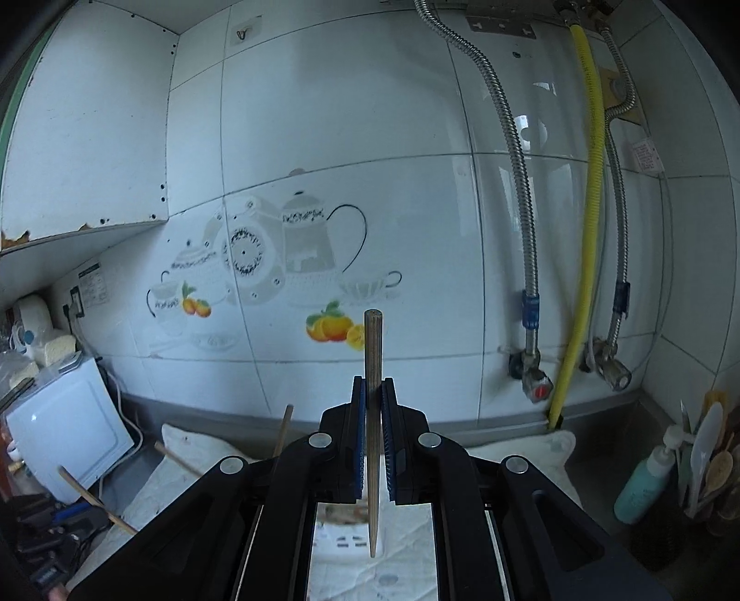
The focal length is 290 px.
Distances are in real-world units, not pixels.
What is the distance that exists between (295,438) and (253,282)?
24.4 cm

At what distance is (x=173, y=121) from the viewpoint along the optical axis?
0.308 m

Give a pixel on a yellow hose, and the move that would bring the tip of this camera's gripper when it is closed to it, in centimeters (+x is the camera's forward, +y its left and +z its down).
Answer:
[590, 208], offset (8.4, -22.8, -14.6)

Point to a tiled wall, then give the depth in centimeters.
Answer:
(370, 139), 29.3 centimeters

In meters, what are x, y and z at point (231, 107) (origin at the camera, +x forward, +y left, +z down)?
(0.296, 0.199, -0.302)

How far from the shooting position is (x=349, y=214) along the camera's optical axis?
32.5cm

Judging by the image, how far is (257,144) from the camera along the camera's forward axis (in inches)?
12.24

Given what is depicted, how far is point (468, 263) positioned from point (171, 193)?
0.459 meters

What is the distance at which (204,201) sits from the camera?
34.5cm

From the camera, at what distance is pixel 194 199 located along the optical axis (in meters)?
0.346

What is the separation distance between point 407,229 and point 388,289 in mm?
75

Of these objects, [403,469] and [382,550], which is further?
[382,550]

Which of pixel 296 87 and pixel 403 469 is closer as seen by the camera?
pixel 403 469

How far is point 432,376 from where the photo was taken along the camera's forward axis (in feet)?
1.220

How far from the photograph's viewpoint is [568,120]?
23.7 cm

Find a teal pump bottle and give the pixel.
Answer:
(645, 481)

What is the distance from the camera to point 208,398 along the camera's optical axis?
0.459 meters

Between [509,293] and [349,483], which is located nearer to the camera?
[349,483]

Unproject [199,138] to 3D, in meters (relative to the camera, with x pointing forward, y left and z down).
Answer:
(0.315, 0.259, -0.269)

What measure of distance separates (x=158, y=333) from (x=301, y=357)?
12.14 inches
